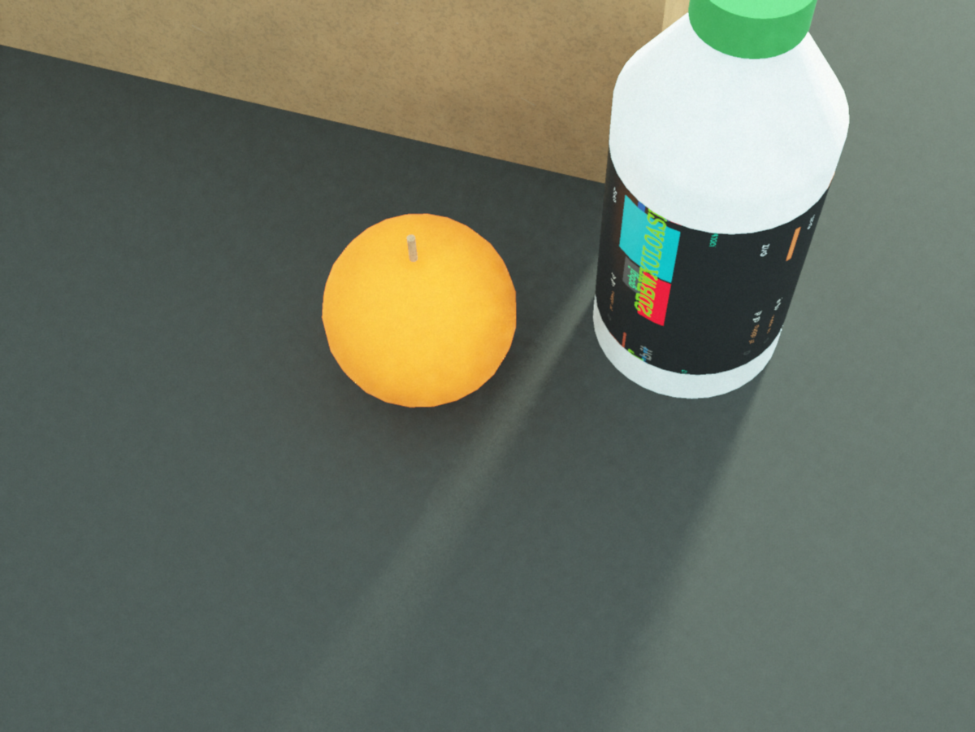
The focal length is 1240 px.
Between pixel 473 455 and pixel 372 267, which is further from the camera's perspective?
pixel 473 455

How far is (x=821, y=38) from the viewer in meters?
0.489

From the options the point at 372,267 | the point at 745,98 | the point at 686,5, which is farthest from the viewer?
the point at 686,5

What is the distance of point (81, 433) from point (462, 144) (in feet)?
0.560

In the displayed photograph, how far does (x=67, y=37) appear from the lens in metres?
0.480

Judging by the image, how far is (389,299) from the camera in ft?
1.196

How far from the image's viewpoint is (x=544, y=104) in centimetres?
42.8

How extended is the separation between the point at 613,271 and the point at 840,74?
0.165 meters

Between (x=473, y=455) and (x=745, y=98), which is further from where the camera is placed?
(x=473, y=455)

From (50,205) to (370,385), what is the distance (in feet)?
0.519

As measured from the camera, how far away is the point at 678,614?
369mm

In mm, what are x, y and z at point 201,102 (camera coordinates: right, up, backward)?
(-110, 101, -478)

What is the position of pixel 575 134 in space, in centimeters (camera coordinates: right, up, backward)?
(3.1, 8.1, -43.6)

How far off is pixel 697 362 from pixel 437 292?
86mm

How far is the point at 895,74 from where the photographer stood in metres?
0.478

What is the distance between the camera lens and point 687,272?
1.142ft

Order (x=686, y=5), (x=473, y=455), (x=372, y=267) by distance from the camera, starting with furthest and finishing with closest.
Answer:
(x=686, y=5), (x=473, y=455), (x=372, y=267)

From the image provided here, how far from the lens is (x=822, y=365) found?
412 mm

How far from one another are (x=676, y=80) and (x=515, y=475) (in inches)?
5.49

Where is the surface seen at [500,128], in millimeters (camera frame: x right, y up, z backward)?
(5, 85, -446)

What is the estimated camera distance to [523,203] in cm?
45.0

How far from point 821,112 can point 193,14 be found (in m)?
0.238

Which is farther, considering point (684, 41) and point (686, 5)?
point (686, 5)
